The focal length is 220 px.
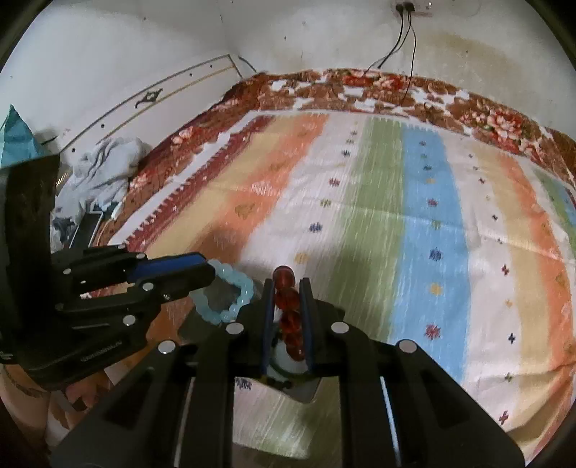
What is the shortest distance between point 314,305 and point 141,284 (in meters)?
0.096

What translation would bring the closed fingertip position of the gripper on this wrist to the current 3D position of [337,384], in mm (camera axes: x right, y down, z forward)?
(51, 123, 60)

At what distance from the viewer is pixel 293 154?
19.09 inches

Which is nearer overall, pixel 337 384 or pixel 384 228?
pixel 337 384

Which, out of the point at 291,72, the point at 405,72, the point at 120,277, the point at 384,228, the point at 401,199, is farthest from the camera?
the point at 291,72

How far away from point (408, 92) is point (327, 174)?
655 millimetres

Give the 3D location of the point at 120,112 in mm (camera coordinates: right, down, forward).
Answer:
(-652, -470, 575)

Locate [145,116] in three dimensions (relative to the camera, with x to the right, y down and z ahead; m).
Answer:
(-0.577, -0.471, 0.668)

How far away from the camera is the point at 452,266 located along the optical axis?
0.250 m

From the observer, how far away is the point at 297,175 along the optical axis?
431 mm

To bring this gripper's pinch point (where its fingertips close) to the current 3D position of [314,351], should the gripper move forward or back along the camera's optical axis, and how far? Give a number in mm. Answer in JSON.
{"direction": "back", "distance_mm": 60}

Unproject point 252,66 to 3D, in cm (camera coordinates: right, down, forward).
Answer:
(-20.2, -95.3, 99.4)

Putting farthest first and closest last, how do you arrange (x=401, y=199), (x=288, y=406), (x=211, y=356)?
1. (x=401, y=199)
2. (x=288, y=406)
3. (x=211, y=356)

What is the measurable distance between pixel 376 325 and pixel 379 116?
0.611 m

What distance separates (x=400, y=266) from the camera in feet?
0.888

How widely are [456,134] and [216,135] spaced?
76.6 centimetres

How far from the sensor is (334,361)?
0.065 meters

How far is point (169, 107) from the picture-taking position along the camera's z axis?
740 mm

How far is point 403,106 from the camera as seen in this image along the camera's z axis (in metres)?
0.623

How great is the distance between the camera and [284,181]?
424mm

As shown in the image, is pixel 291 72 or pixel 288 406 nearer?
pixel 288 406

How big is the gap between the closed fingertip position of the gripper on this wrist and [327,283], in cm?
15.8

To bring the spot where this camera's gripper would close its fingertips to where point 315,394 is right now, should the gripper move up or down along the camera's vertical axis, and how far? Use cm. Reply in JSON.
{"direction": "down", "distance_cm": 13.2}

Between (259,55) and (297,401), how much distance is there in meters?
1.387

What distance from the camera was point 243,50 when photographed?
3.020 ft

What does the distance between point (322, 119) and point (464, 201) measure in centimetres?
45.9

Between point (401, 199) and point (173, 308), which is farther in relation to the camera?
point (401, 199)
